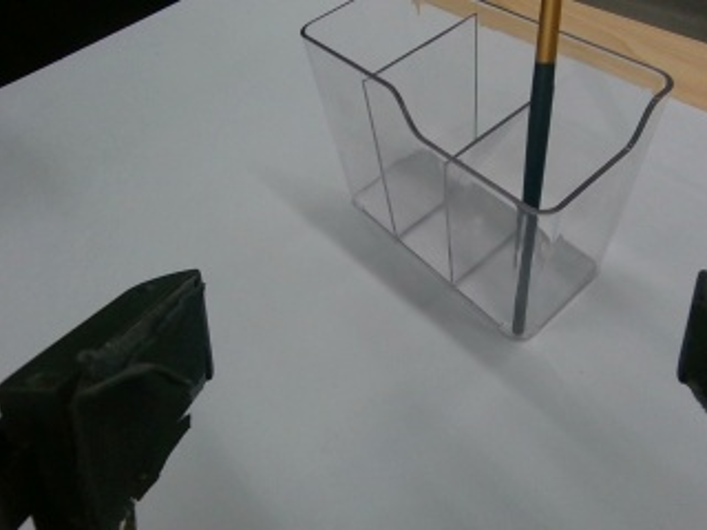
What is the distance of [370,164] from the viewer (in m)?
0.215

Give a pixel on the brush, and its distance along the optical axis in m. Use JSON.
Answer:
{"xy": [535, 133], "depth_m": 0.168}

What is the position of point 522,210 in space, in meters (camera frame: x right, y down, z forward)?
(0.051, -0.016, 0.140)

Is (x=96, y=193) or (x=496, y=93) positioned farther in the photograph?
(x=96, y=193)

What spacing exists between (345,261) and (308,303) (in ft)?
0.097

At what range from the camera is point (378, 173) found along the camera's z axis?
0.697ft

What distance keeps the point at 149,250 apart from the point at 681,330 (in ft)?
0.897

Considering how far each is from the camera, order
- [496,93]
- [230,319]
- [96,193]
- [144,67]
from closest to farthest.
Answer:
[496,93] < [230,319] < [96,193] < [144,67]

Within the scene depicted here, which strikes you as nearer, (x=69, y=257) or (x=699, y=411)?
(x=699, y=411)

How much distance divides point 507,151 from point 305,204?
13.1 centimetres

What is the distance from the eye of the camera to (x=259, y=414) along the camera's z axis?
0.211m

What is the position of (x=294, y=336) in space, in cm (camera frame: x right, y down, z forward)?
(-2.7, 3.4, 23.0)

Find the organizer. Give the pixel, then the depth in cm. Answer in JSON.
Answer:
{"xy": [425, 142], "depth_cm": 16.3}

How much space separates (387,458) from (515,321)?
76 millimetres

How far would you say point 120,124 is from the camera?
1.192ft

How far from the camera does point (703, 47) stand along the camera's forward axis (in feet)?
1.066

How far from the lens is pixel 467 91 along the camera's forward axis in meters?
0.212

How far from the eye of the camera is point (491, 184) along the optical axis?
5.77 inches

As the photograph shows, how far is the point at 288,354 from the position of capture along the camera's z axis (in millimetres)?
226
